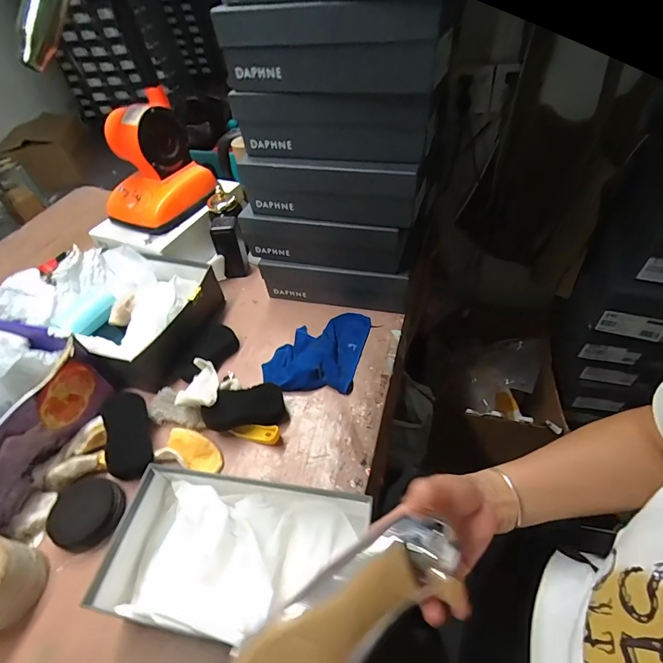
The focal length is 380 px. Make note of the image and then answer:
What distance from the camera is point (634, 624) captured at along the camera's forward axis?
0.23m

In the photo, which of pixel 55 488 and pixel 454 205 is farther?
pixel 454 205

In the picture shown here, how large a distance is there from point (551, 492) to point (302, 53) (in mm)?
583

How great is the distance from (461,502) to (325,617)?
169 millimetres

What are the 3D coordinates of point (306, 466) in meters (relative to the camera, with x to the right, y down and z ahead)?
(-0.037, 0.202, 0.562)

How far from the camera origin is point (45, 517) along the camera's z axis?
529mm

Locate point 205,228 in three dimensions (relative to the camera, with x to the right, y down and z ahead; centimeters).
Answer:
(-28.3, -23.0, 84.2)

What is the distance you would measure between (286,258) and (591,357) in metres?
0.65

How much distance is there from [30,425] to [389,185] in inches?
24.31

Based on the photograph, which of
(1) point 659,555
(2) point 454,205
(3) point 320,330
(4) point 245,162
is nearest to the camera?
(1) point 659,555

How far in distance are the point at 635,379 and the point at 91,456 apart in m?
1.05

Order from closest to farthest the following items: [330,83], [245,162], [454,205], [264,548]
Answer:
[264,548] → [330,83] → [245,162] → [454,205]

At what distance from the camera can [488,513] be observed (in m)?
0.36

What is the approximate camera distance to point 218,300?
0.77 metres

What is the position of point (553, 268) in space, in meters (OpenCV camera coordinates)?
(0.555, -0.157, 0.938)

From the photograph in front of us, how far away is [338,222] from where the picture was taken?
2.085 feet

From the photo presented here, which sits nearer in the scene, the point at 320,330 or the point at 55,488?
the point at 55,488

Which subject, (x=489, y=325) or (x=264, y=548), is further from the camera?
(x=489, y=325)

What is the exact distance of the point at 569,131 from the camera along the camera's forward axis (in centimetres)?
87.1

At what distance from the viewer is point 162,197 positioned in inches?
31.29

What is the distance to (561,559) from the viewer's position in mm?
387

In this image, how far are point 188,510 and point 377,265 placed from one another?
474 millimetres

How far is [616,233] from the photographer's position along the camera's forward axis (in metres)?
0.75
